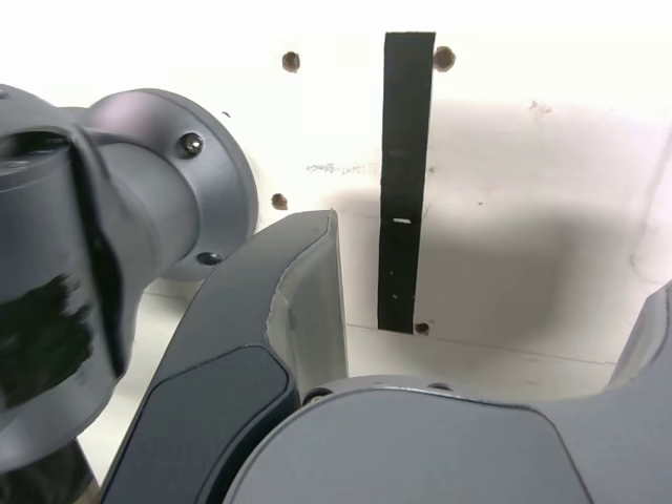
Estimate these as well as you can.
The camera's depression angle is 58 deg.
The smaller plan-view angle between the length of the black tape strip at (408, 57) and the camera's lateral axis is 89 deg.
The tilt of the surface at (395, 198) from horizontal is 0 deg.
